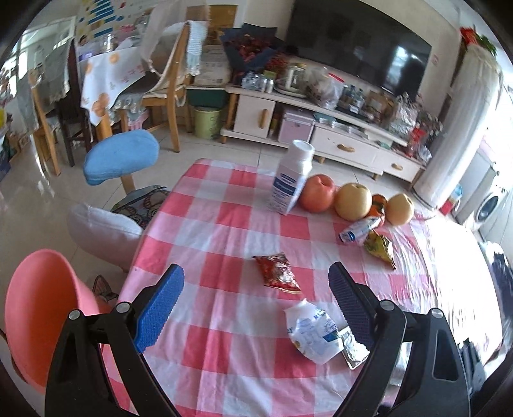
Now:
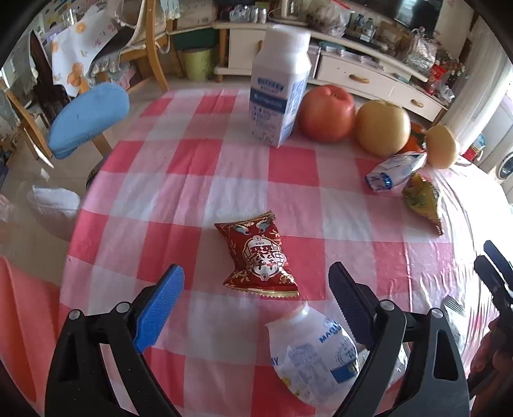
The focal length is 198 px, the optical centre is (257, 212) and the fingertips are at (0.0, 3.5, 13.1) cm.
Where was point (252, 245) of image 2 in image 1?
[278, 266]
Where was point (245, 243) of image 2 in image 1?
[273, 265]
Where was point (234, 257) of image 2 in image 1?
[264, 275]
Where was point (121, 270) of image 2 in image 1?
[187, 280]
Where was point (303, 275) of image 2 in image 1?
[302, 286]
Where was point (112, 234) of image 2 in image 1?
[178, 257]
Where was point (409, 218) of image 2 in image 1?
[368, 258]
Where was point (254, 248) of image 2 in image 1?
[279, 267]
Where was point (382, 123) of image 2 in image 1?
[352, 199]
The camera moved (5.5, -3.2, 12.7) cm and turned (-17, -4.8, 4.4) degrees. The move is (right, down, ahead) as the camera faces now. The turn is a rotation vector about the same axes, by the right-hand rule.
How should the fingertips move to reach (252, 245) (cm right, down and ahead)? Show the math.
Match in image 1: (278, 266)
Lens distortion: small
Without the rotation = (278, 266) rotated by (17, 4.8, -4.4) degrees = (296, 204)
Shift in x = 296 - 252 = 44 px
Pixels from centre = 296 - 257 = 39 px
Depth = (focal length * move right - pixels from centre * move ahead) / shift = (198 * 5.5 - 39 * 12.7) / 44 = (1089 - 495.3) / 44 = 593.7 / 44 = 13.5 cm
Right of the camera = (x - centre x) * depth / focal length = (252 - 257) * 13.5 / 198 = -0.3 cm
Down from the camera = (y - centre y) * depth / focal length = (245 - 212) * 13.5 / 198 = 2.2 cm
From the fingertips = (right, down, depth) - fingertips = (-0.3, 2.2, 13.5) - (0.0, 3.5, 13.1) = (-0.3, -1.3, 0.4) cm
Would the fingertips close on that exact spot? maybe
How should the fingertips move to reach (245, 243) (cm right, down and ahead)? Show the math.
Match in image 1: (273, 265)
Lens distortion: small
Without the rotation = (273, 265) rotated by (17, 4.8, -4.4) degrees = (291, 203)
Shift in x = 291 - 245 = 46 px
Pixels from centre = 291 - 257 = 34 px
Depth = (focal length * move right - pixels from centre * move ahead) / shift = (198 * 5.5 - 34 * 12.7) / 46 = (1089 - 431.8) / 46 = 657.2 / 46 = 14.3 cm
Right of the camera = (x - centre x) * depth / focal length = (245 - 257) * 14.3 / 198 = -0.9 cm
Down from the camera = (y - centre y) * depth / focal length = (243 - 212) * 14.3 / 198 = 2.2 cm
From the fingertips = (right, down, depth) - fingertips = (-0.9, 2.2, 14.3) - (0.0, 3.5, 13.1) = (-0.9, -1.3, 1.2) cm
Would the fingertips close on that exact spot? no
